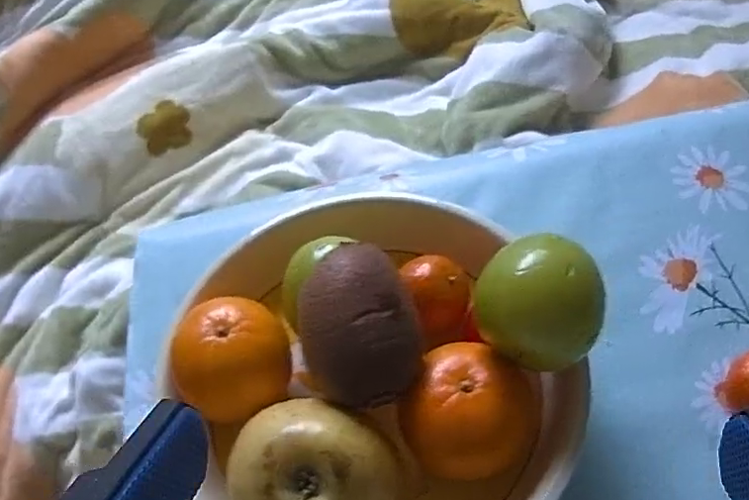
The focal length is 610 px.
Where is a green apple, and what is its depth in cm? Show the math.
Position in the image: (539, 290)
Opposite edges: (486, 266), (598, 334)
Span in the image = √((598 - 486)² + (334 - 266)²) = 131 px
True span ≈ 5.1 cm
Depth = focal length × true span / span in the image = 610 × 5.1 / 131 = 23.7 cm
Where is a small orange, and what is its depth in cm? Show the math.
Position in the image: (473, 411)
Opposite edges: (438, 476), (503, 357)
Span in the image = √((503 - 438)² + (476 - 357)²) = 136 px
True span ≈ 5.5 cm
Depth = focal length × true span / span in the image = 610 × 5.5 / 136 = 24.7 cm
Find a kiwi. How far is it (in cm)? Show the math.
Position in the image: (358, 312)
Opposite edges: (338, 247), (377, 405)
Span in the image = √((377 - 338)² + (405 - 247)²) = 163 px
True span ≈ 6.5 cm
Depth = focal length × true span / span in the image = 610 × 6.5 / 163 = 24.3 cm
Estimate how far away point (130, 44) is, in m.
0.709
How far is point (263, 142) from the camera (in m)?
0.636
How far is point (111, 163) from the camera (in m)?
0.606
